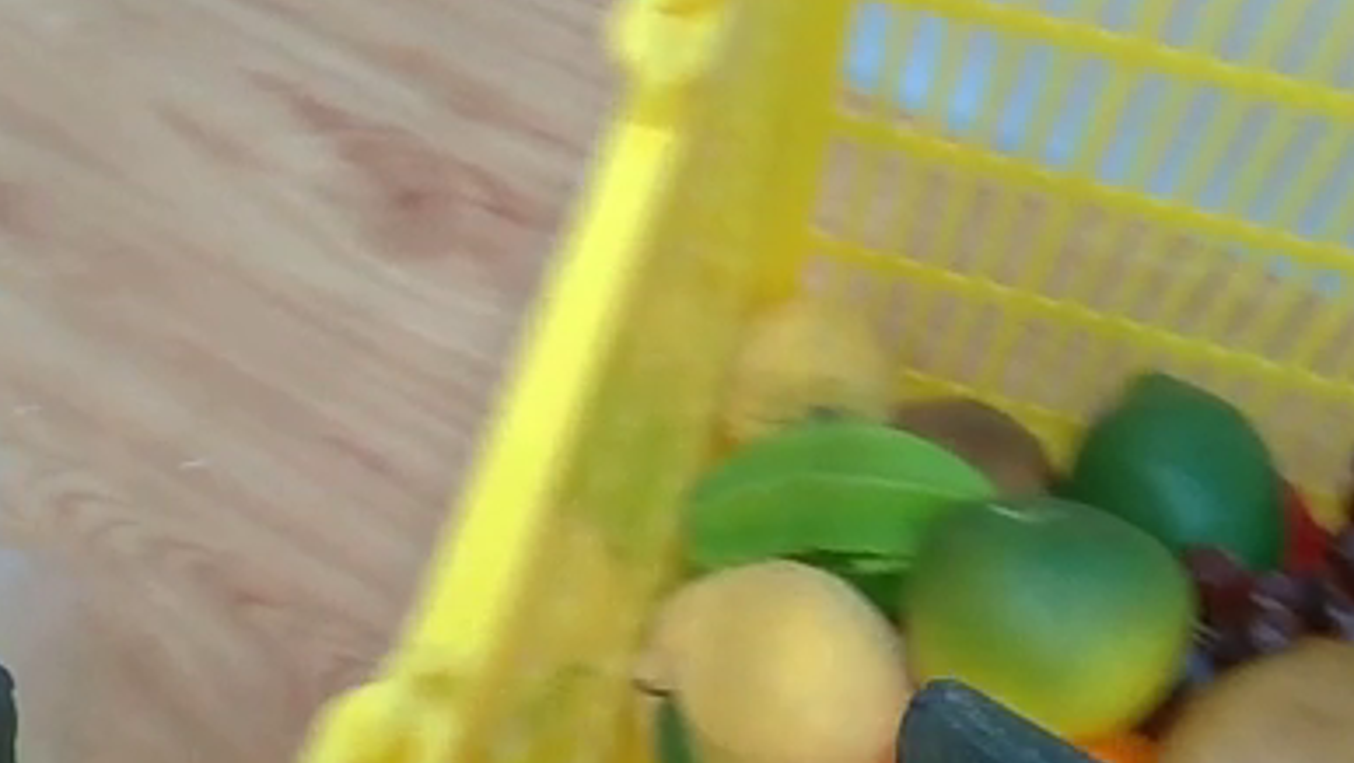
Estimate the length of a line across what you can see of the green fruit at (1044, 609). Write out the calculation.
Physical span ≈ 7.2 cm
Edges: (916, 558), (1183, 664)
Apparent span = √((1183 − 916)² + (664 − 558)²) = 287 px
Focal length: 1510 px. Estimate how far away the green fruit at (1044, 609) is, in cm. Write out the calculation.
Depth = focal length × physical span / apparent span = 1510 × 7.2 / 287 = 37.9 cm
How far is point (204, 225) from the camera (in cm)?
57.4
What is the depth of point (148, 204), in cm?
57.8
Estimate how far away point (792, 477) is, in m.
0.455
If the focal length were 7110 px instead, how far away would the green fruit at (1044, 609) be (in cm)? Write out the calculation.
Depth = focal length × physical span / apparent span = 7110 × 7.2 / 287 = 178.4 cm
